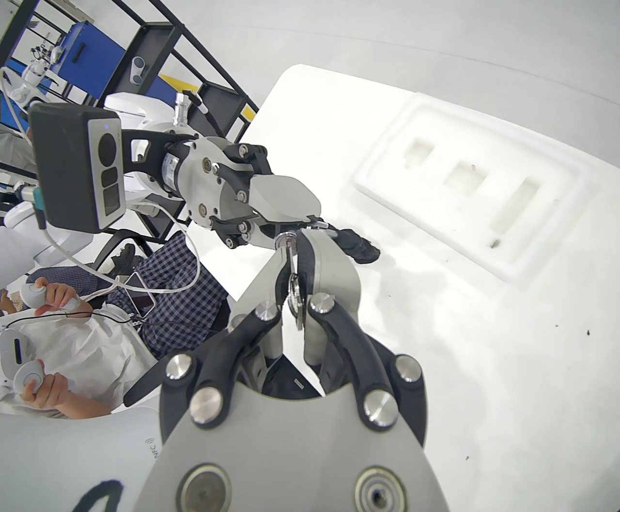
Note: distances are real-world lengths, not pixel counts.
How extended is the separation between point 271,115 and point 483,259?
0.596 metres

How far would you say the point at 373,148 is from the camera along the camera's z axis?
478 mm

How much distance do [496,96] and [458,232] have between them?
3.248 feet

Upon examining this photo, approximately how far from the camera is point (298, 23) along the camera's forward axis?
146.3cm

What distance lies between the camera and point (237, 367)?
66 mm

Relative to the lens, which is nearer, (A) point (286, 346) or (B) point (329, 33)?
(A) point (286, 346)

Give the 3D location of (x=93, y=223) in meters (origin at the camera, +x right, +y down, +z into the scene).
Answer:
(-0.125, -0.013, 0.132)

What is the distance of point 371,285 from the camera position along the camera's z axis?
17.21 inches

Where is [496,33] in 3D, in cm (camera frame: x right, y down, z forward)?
(89.3, -97.3, 93.4)

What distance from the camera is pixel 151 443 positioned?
291mm

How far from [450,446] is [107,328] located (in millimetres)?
898

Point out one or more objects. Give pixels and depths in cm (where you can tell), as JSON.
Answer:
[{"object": "black cable", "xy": [359, 244]}, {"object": "white foam tray", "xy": [455, 222], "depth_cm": 36.8}]

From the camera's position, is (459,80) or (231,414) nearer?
(231,414)

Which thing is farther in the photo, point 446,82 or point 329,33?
point 329,33

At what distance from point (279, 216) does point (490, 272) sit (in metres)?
0.384

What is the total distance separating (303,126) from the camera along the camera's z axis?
1.862 feet

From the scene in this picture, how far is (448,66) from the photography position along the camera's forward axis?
1.008m

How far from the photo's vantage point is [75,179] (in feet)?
0.389
